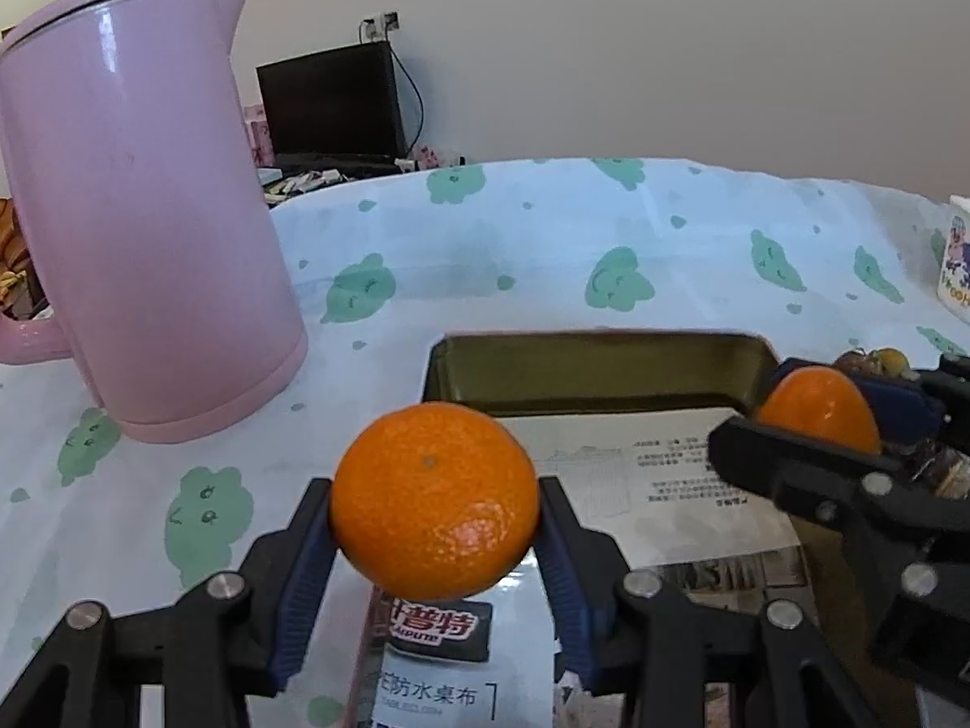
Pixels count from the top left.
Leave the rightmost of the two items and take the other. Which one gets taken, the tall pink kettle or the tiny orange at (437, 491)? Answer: the tall pink kettle
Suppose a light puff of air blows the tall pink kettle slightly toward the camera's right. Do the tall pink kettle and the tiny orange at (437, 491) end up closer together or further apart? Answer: closer together
